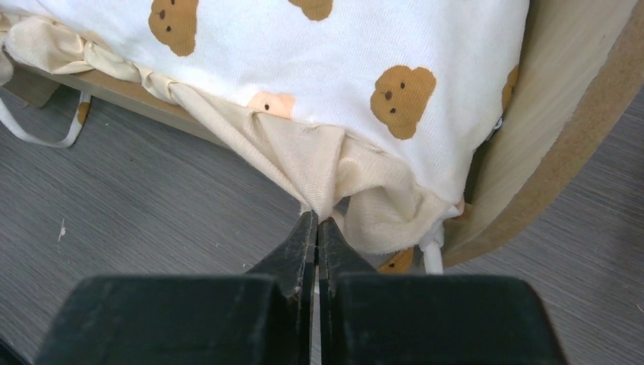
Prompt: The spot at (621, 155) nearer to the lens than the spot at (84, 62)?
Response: no

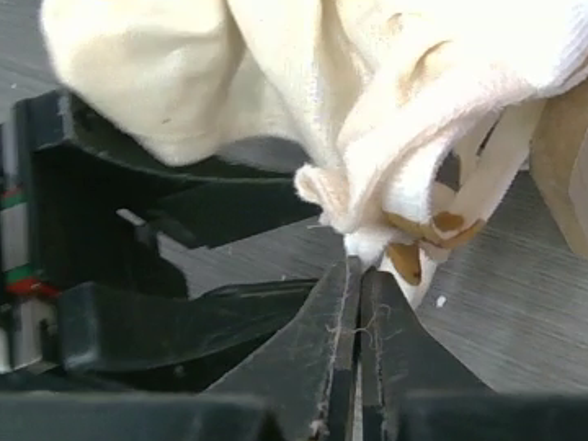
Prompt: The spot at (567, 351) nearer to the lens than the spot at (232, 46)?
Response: no

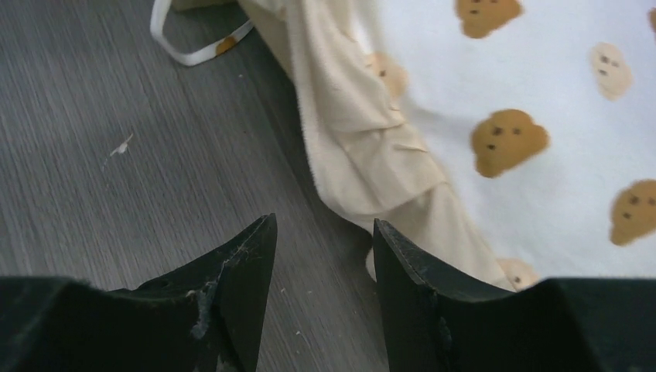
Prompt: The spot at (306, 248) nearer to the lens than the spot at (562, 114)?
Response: no

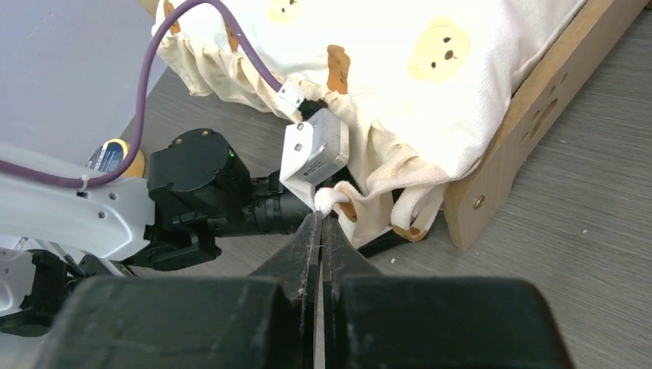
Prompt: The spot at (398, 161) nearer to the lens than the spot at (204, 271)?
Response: yes

